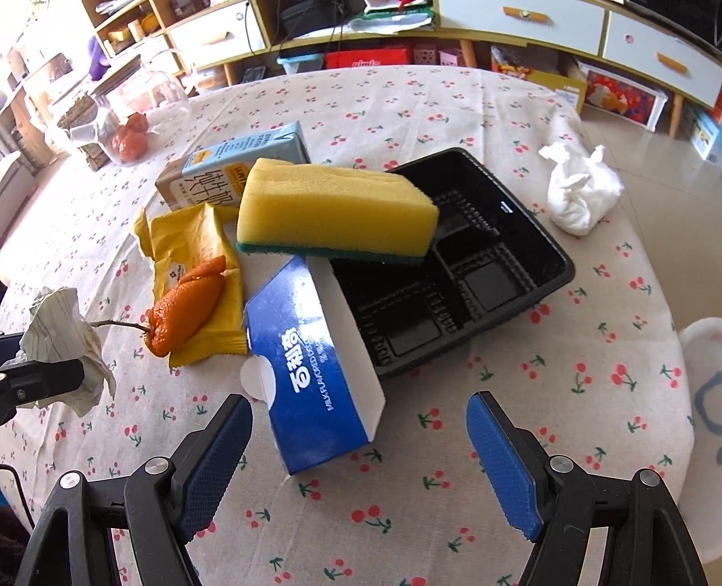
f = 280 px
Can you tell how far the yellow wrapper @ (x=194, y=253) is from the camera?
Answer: Roughly 205 millimetres
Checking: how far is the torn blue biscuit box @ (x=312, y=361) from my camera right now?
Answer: Roughly 123 millimetres
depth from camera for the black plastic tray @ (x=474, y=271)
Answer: Roughly 182 millimetres
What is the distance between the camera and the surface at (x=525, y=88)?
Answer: Roughly 281 millimetres
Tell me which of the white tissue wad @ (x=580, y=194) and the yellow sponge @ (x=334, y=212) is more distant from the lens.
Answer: The white tissue wad
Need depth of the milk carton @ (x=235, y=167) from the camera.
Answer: Roughly 205 millimetres
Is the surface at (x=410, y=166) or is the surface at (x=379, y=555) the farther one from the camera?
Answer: The surface at (x=410, y=166)
